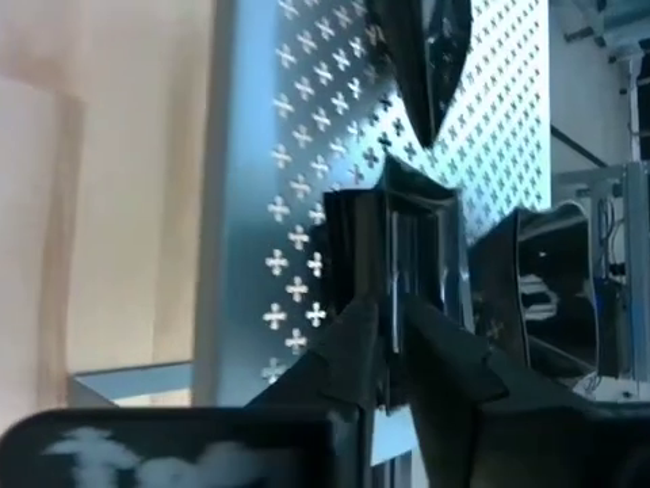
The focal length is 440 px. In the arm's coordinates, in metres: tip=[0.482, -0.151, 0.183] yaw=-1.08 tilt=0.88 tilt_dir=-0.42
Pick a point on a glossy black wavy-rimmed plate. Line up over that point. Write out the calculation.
Glossy black wavy-rimmed plate: pixel (397, 258)
Where the gripper would land: (301, 316)
Error right in the image ≈ 0.017 m
Error up in the image ≈ 0.017 m
Image right, in the arm's axes = (cos(yaw), sin(yaw)) = (cos(-1.08), sin(-1.08)) = (0.471, -0.882)
Image up, in the arm's axes = (-sin(yaw), cos(yaw)) = (0.882, 0.471)
Move = error right × image right + error up × image up = 0.017 × (0.471, -0.882) + 0.017 × (0.882, 0.471) = (0.023, -0.007) m
Target = tip + move = (0.482, -0.151) + (0.023, -0.007) = (0.505, -0.158) m
Length of the move = √(0.023² + (-0.007)²) = 0.024 m
Already lined up (within 0.02 m)? 0.024 ≥ 0.02, so no
